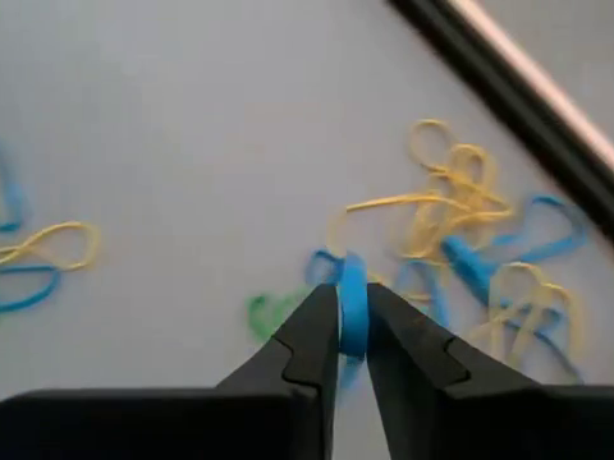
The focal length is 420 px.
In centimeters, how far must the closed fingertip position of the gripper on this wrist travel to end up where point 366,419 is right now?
14.1

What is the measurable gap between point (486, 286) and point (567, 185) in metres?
0.079

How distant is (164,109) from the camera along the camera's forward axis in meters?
0.277

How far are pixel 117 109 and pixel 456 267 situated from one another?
0.240m

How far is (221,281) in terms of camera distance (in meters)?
0.245

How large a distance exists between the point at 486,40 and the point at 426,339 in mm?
251

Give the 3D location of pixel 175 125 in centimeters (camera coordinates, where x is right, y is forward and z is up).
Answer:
(-8.6, 27.3, 6.8)

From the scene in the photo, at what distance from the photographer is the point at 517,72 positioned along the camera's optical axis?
0.826ft

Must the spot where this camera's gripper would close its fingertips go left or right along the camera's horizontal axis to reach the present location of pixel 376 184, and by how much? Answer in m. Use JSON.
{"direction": "right", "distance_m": 0.031}

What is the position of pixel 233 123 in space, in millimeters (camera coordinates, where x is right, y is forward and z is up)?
(-48, 271, 69)

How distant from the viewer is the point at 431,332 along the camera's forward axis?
7.6 centimetres

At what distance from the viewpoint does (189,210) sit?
0.845ft

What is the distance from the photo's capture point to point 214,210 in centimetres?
25.7

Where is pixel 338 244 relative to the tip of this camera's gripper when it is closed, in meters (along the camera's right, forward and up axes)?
(0.007, 0.137, 0.010)

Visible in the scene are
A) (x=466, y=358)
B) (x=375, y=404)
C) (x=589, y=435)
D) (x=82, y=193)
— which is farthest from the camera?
(x=82, y=193)

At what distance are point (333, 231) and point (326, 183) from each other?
31mm

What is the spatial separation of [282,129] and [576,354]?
0.214 m

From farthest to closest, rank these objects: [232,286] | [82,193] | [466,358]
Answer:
[82,193]
[232,286]
[466,358]

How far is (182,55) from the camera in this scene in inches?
11.28

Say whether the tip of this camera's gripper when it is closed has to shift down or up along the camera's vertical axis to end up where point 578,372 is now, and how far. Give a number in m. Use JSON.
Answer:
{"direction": "down", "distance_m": 0.057}

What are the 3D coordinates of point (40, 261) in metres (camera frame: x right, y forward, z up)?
(-0.164, 0.255, -0.019)

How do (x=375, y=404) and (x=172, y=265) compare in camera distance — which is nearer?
(x=375, y=404)

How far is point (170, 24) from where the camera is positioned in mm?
293

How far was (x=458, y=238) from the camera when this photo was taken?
23.5 centimetres

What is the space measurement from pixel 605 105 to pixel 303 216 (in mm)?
204

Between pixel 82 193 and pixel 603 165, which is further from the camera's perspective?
pixel 82 193

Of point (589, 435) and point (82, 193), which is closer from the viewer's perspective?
point (589, 435)
